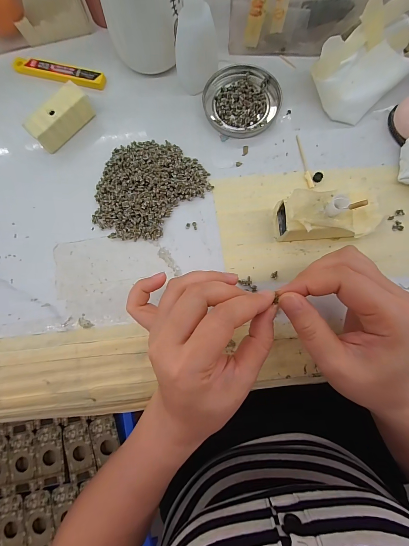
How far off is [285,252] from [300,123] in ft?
0.458

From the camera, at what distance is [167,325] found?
16.3cm

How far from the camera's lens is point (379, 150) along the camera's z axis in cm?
26.3

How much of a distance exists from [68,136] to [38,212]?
8.5 cm

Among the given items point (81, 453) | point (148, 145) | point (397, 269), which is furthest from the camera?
point (81, 453)

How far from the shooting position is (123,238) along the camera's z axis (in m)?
0.251

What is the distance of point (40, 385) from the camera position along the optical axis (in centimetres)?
22.5

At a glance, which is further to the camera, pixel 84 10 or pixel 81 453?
pixel 81 453

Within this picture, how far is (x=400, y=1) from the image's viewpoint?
0.729 feet

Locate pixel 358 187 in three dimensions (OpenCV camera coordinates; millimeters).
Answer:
(133, -74, 222)

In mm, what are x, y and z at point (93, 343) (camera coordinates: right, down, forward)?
(-101, 64, 232)

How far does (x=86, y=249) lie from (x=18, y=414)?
16.2 cm

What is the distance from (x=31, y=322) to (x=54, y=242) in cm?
8.0

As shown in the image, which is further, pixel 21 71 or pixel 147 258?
pixel 21 71

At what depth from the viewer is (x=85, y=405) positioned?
0.740ft

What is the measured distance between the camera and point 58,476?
466 millimetres

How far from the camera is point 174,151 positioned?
0.263 metres

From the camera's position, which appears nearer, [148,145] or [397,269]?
[397,269]

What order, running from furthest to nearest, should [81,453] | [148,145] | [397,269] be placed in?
[81,453] > [148,145] > [397,269]

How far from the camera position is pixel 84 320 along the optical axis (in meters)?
0.243

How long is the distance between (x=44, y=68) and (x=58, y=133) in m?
0.091

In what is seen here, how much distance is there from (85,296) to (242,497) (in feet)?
0.743

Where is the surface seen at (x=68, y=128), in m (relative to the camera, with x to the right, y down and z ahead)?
(-0.138, -0.147, 0.262)
